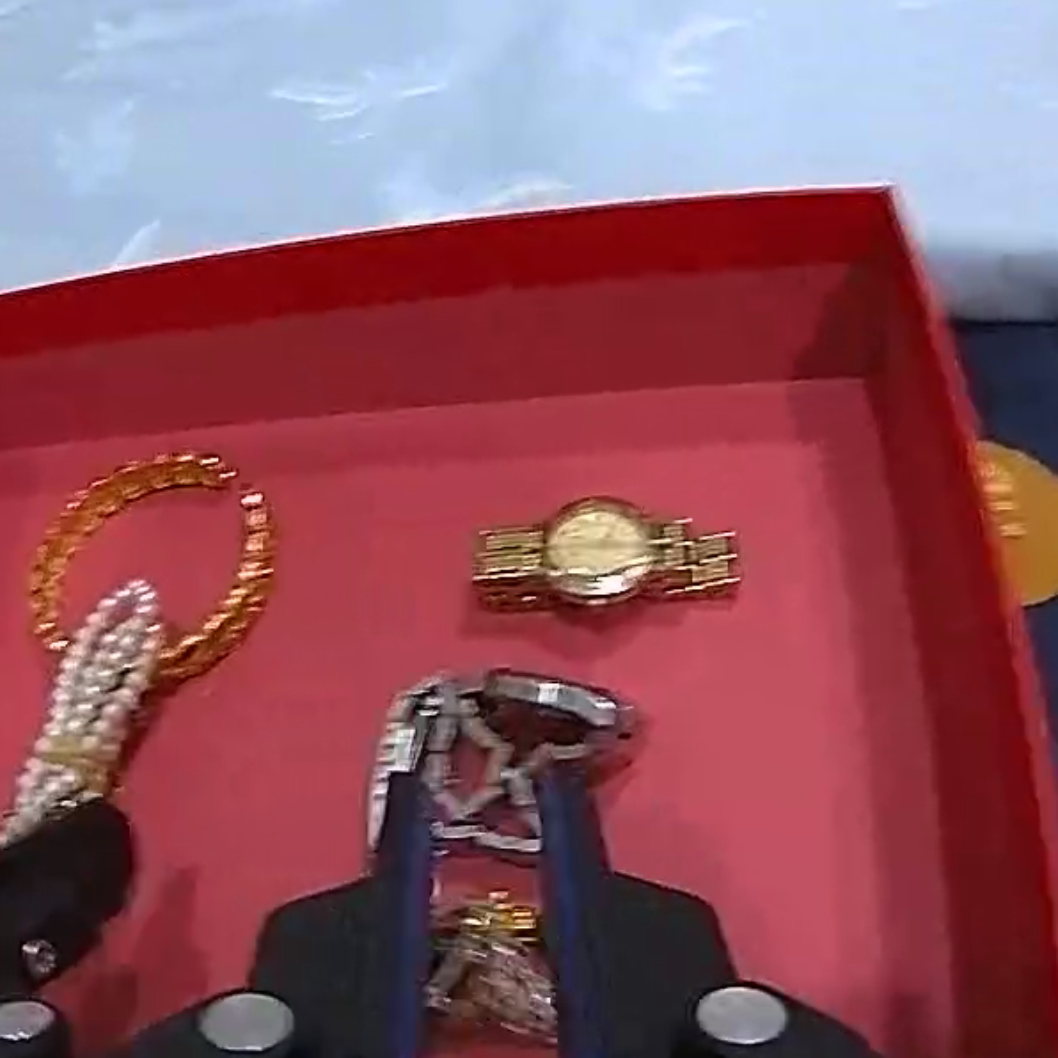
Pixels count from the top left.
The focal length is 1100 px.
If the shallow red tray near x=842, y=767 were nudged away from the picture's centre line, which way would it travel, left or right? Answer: Right
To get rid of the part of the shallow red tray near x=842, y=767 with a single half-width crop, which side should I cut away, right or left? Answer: Right
